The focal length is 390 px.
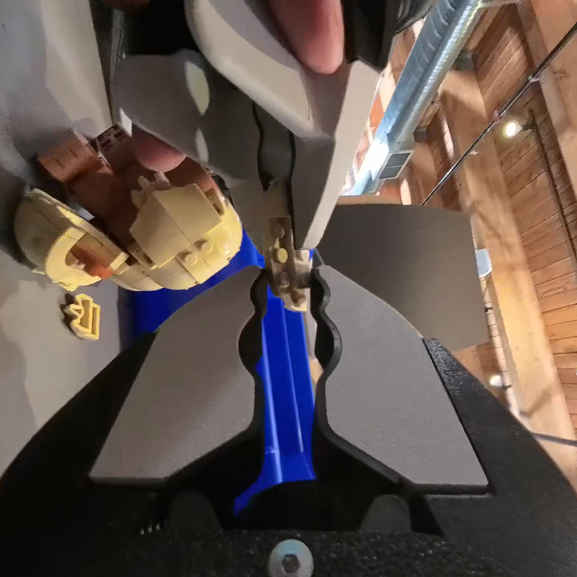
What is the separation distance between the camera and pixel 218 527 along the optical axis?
5.6cm

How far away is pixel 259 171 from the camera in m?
0.137

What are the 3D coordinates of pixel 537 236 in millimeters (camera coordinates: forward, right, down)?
(3509, 2267, -470)

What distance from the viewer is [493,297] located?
368.0cm

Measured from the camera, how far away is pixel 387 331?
97 millimetres

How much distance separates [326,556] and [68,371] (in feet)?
0.449

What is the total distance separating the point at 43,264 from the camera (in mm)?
119

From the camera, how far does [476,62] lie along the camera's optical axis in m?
4.087

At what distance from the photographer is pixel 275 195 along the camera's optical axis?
12.6cm

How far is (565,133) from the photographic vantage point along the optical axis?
2.638m

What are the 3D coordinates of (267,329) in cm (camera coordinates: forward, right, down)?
(50.1, -2.7, 5.3)

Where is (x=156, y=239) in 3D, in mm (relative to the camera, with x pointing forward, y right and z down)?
(151, -51, -19)

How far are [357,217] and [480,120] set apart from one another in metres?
4.089

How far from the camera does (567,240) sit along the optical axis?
121.72 inches
